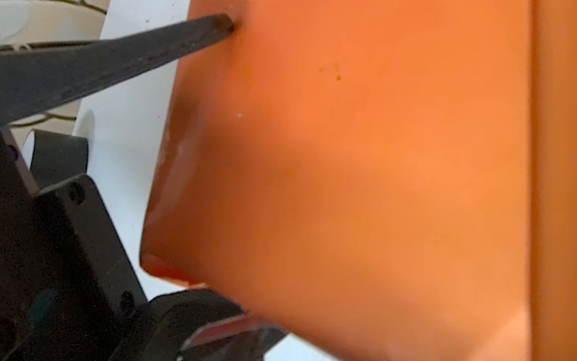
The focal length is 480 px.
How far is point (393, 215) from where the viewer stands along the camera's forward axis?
0.073 m

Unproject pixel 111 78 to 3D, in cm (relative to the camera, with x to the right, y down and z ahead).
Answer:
(-4.2, -2.4, 11.9)

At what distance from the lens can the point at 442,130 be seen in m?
0.067

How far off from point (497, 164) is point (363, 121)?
27 mm

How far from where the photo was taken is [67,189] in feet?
0.558

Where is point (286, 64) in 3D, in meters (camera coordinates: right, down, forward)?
(0.000, -0.025, 0.105)

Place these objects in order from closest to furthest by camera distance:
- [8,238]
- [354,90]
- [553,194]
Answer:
[553,194], [354,90], [8,238]

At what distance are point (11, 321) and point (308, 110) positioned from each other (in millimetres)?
95

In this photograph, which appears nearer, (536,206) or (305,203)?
(536,206)

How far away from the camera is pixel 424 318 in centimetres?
6.8

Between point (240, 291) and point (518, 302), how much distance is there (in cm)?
6.2

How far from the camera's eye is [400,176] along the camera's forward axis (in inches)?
2.87

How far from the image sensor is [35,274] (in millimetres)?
155

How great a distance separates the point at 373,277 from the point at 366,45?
37mm

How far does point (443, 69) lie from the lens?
0.221 feet

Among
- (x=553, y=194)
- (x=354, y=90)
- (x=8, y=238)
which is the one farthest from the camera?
(x=8, y=238)

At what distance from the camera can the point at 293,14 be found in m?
0.104

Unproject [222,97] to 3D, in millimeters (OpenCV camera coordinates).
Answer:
(-17, -21, 127)

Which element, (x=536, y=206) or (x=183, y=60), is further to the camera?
(x=183, y=60)

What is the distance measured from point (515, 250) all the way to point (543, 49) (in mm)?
23

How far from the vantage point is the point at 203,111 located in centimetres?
13.5

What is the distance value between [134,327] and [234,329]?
0.188 ft

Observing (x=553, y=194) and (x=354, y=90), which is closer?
(x=553, y=194)
